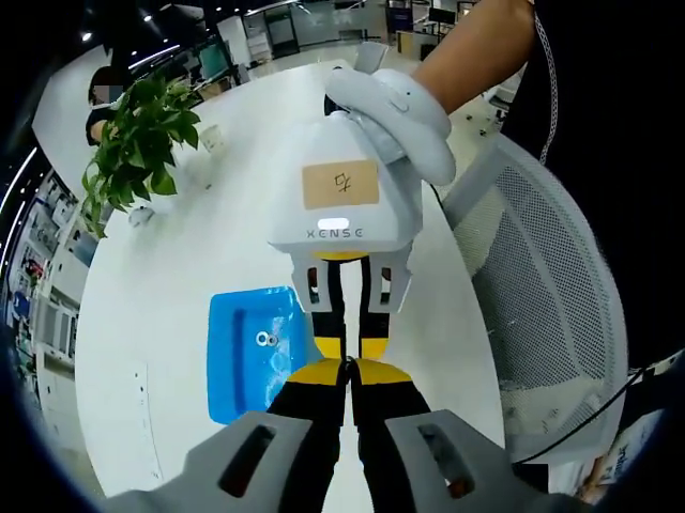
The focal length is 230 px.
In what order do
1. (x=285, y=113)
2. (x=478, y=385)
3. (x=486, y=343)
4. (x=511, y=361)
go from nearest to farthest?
(x=478, y=385)
(x=486, y=343)
(x=511, y=361)
(x=285, y=113)

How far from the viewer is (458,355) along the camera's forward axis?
9.36 inches

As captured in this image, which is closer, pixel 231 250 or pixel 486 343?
pixel 486 343

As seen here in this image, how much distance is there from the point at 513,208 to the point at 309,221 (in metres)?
0.31

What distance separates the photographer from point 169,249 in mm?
387

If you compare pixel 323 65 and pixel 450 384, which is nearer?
pixel 450 384

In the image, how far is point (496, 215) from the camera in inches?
11.18

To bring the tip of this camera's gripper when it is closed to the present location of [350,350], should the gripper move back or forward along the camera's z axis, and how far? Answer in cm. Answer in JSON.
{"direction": "forward", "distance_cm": 14.5}

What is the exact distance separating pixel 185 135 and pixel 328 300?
521 millimetres

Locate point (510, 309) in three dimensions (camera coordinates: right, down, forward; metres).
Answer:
(0.247, 0.079, 0.272)

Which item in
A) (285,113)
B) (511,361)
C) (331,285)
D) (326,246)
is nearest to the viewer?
(326,246)

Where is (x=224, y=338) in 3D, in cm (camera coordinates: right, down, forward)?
(-16.3, 10.8, 25.5)

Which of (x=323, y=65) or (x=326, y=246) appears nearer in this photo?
(x=326, y=246)

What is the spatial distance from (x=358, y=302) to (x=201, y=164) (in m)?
0.62

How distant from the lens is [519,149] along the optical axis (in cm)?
20.3

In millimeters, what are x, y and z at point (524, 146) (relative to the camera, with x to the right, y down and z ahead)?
(234, -145, 201)

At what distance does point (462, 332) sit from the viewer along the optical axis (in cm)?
25.1

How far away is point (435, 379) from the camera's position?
0.23 meters

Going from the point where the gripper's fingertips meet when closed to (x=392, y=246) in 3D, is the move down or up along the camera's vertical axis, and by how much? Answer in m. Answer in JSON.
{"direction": "up", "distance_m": 0.062}

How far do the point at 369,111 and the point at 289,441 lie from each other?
0.10 metres

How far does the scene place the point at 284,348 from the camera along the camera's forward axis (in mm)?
266

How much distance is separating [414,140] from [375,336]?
13.6cm

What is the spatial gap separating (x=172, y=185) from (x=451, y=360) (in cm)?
58.7

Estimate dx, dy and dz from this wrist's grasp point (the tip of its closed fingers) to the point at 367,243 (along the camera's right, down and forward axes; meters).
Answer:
(0.003, -0.063, -0.040)

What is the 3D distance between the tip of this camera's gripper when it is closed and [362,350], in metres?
0.05

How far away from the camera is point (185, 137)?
1.221ft

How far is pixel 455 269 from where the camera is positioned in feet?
0.96
